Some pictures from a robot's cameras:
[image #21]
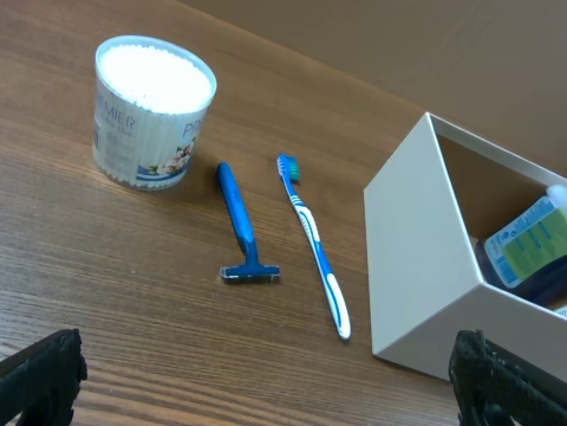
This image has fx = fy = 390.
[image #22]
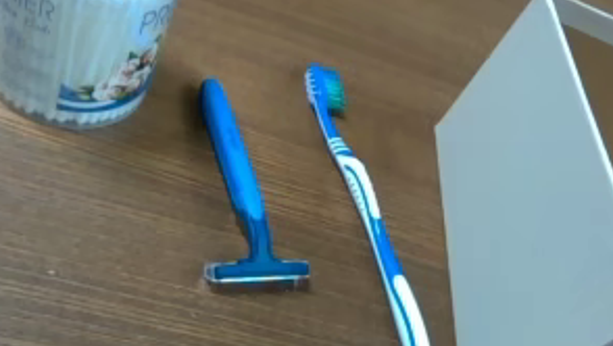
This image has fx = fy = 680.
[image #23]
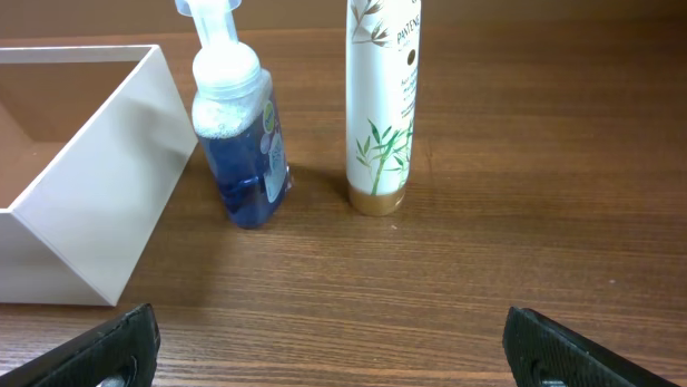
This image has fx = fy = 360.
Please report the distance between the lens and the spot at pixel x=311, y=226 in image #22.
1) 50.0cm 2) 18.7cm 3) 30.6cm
3) 30.6cm
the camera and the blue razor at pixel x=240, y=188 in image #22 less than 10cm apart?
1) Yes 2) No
2) No
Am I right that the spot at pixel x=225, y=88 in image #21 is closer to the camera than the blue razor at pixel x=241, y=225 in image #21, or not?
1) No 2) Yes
1) No
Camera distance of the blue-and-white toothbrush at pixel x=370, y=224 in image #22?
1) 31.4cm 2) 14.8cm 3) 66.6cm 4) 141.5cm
1) 31.4cm
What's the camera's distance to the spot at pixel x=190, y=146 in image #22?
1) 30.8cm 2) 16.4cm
1) 30.8cm
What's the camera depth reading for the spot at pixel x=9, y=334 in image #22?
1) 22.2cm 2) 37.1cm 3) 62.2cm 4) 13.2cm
1) 22.2cm
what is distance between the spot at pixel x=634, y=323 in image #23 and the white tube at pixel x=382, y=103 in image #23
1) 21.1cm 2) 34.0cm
1) 21.1cm
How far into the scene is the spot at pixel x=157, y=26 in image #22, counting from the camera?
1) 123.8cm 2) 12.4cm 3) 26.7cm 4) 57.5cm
3) 26.7cm
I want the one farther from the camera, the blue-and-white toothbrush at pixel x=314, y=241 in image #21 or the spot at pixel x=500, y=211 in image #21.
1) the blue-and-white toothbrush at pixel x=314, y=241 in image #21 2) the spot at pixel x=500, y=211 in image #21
2) the spot at pixel x=500, y=211 in image #21
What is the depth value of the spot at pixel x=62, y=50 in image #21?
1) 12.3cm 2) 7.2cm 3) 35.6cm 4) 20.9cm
3) 35.6cm
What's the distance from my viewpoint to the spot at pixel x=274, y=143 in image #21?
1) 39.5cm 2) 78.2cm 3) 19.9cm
1) 39.5cm
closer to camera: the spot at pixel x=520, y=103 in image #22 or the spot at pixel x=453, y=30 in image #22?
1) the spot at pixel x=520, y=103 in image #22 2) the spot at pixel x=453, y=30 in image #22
1) the spot at pixel x=520, y=103 in image #22
